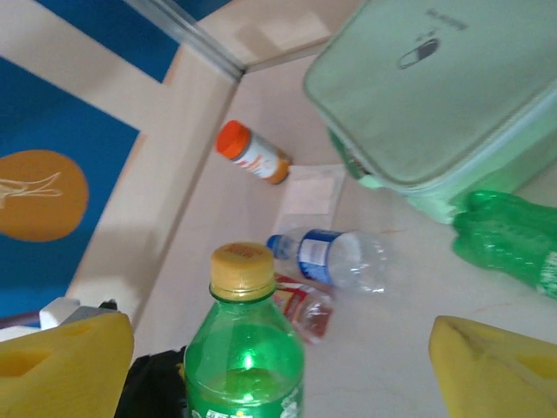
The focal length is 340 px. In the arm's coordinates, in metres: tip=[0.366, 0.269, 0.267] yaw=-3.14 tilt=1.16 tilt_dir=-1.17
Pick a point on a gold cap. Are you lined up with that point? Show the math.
Gold cap: at (242, 272)
Where the gripper would land, going straight down: (506, 384)
Error right in the picture ~ -0.041 m
Error up in the picture ~ 0.033 m
Picture right, in the arm's axes = (cos(yaw), sin(yaw)) = (cos(-3.14), sin(-3.14)) = (-1.000, -0.002)
Picture up, in the arm's axes = (-sin(yaw), cos(yaw)) = (0.002, -1.000)
Move = error right * picture right + error up * picture up = -0.041 * (-1.000, -0.002) + 0.033 * (0.002, -1.000) = (0.041, -0.033) m
Target = tip + move = (0.366, 0.269) + (0.041, -0.033) = (0.407, 0.236) m
Distance to move = sqrt(0.041**2 + (-0.033)**2) = 0.053 m
Lined up (within 0.02 m)? 0.053 >= 0.02, so no
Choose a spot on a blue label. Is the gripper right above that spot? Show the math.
Blue label: at (314, 247)
Where the gripper would land, going straight down: (506, 384)
Error right in the picture ~ -0.124 m
Error up in the picture ~ 0.127 m
Picture right, in the arm's axes = (cos(yaw), sin(yaw)) = (cos(-3.14), sin(-3.14)) = (-1.000, -0.002)
Picture up, in the arm's axes = (-sin(yaw), cos(yaw)) = (0.002, -1.000)
Move = error right * picture right + error up * picture up = -0.124 * (-1.000, -0.002) + 0.127 * (0.002, -1.000) = (0.124, -0.127) m
Target = tip + move = (0.366, 0.269) + (0.124, -0.127) = (0.490, 0.142) m
Distance to move = sqrt(0.124**2 + (-0.127)**2) = 0.177 m
Lined up (within 0.02 m)? 0.177 >= 0.02, so no
